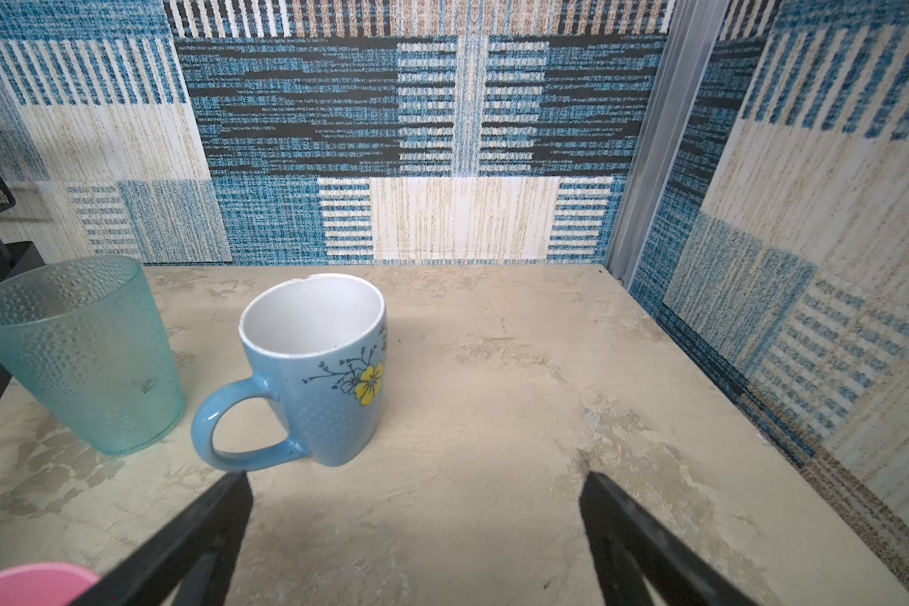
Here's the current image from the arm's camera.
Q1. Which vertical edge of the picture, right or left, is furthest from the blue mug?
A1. Right.

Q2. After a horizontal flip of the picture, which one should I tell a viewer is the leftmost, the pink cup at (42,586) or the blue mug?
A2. The blue mug.

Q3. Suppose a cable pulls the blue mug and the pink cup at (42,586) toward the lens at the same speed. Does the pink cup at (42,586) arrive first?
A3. Yes.

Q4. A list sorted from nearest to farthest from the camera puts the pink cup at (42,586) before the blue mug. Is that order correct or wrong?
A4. Correct.

